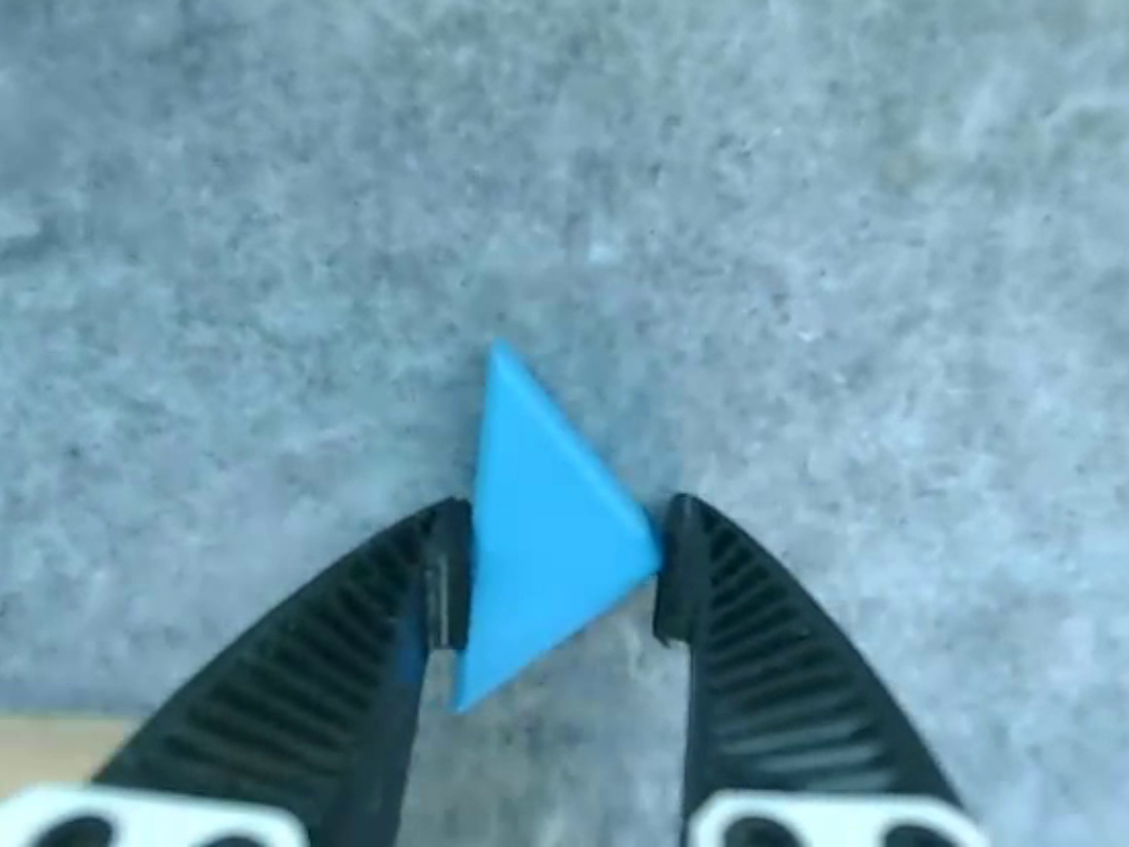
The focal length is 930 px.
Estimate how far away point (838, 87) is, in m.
0.110
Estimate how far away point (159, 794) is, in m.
0.075
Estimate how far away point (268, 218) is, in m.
0.116
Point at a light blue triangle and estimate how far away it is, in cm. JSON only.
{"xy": [535, 535], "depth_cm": 11.1}
